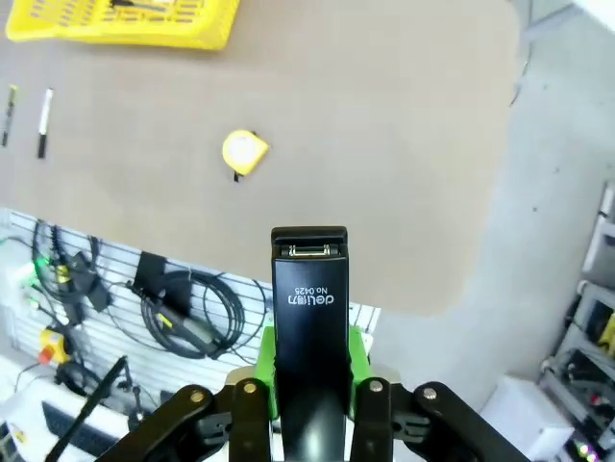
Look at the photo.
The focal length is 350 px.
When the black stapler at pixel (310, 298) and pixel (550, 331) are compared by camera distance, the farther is pixel (550, 331).
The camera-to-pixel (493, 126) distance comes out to 50 centimeters.
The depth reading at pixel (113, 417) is 77 centimeters.
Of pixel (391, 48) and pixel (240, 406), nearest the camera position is pixel (240, 406).
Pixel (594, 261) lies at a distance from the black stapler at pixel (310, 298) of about 207 centimeters.
